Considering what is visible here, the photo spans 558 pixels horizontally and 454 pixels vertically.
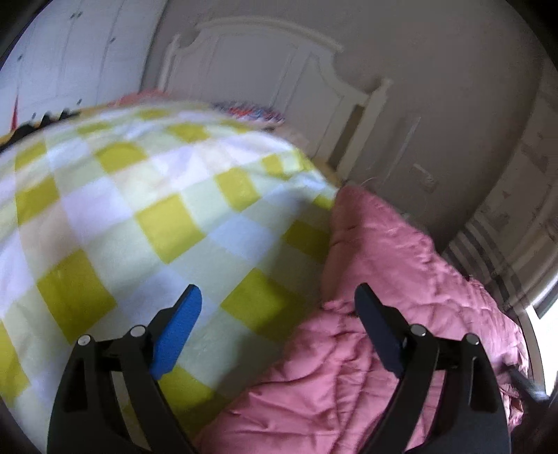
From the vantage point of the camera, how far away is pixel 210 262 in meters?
0.19

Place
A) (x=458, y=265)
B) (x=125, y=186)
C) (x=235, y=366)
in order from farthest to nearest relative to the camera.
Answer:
(x=458, y=265)
(x=125, y=186)
(x=235, y=366)

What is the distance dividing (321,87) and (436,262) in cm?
106.4

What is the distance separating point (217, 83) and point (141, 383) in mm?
1518

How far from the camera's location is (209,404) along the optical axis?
0.327ft

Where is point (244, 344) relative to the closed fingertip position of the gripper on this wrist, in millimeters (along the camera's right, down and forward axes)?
(-24, 49, 13)

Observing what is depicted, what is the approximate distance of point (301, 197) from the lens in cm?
35.6

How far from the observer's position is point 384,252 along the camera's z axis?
187 mm

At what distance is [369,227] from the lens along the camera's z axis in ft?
0.67

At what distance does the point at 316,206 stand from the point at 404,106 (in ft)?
3.06

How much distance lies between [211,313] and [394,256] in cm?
17.5

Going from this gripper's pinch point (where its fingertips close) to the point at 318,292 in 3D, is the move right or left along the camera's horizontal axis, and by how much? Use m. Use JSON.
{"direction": "right", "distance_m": 0.042}

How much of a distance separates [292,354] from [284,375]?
15mm

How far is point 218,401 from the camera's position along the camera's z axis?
0.339 feet

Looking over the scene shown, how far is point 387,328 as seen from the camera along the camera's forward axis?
0.07 meters

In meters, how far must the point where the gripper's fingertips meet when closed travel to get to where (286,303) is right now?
0.06

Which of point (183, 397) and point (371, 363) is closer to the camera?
point (183, 397)

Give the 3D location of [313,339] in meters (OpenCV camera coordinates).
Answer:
(0.025, 0.073, 0.130)

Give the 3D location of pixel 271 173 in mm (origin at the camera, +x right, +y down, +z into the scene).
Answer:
(-11, -100, 364)

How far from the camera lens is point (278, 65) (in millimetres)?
942

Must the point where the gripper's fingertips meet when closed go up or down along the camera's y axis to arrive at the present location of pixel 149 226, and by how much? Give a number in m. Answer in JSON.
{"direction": "up", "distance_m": 0.040}

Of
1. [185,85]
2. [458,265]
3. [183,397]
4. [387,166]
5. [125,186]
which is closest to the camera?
[183,397]

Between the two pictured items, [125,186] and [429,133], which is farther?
[429,133]

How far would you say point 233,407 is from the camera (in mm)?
90

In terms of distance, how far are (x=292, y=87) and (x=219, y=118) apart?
2.750 ft

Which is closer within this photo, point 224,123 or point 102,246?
point 102,246

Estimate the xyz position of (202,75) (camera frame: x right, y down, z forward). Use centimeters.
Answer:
(-51.3, -107.3, 112.8)
